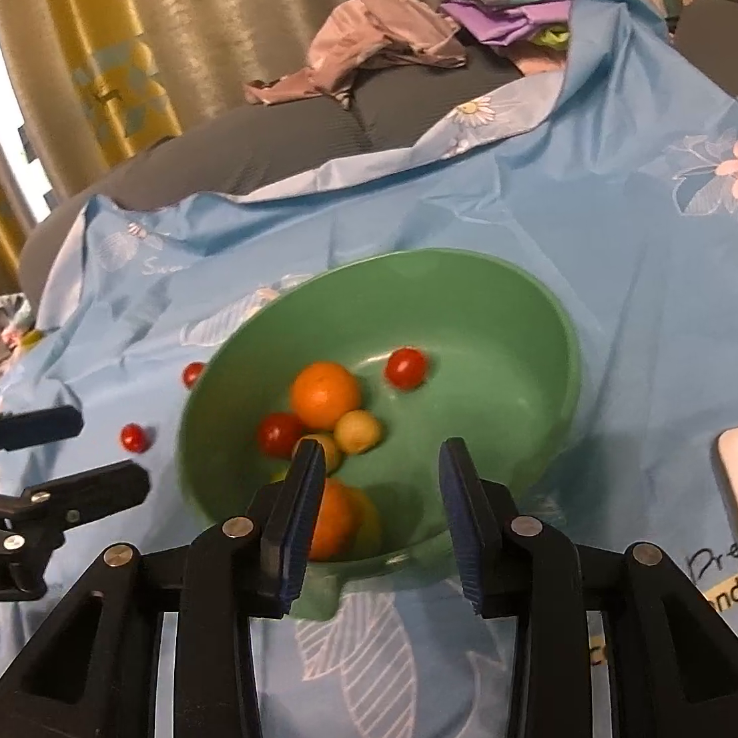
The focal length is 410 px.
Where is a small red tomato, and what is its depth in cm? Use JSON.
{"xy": [408, 365], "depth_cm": 26.0}
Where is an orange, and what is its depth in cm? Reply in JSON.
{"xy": [326, 390], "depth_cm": 24.9}
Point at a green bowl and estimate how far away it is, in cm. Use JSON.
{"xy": [500, 387], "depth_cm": 24.1}
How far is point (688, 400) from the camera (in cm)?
20.7
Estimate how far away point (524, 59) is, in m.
0.516
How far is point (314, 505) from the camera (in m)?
0.092
